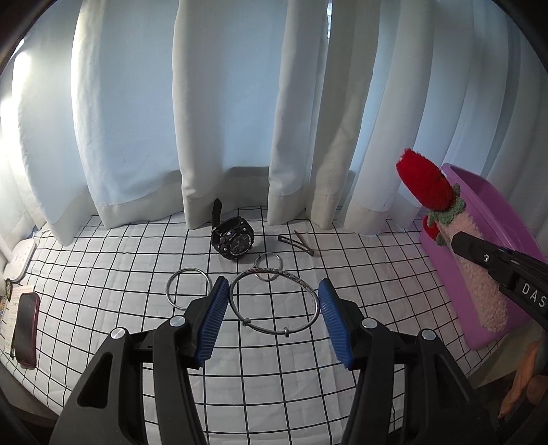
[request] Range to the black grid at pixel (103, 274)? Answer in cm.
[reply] It's 27.5 cm away.
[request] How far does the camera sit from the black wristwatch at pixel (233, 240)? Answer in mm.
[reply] Its depth is about 313 mm.
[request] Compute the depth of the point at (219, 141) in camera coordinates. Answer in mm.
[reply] The depth is 317 mm.
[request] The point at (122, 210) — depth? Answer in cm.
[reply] About 33.1 cm from the camera.
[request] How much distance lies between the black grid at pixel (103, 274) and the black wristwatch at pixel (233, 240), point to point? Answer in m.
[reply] approx 0.253 m
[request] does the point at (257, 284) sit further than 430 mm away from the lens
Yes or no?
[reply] No.
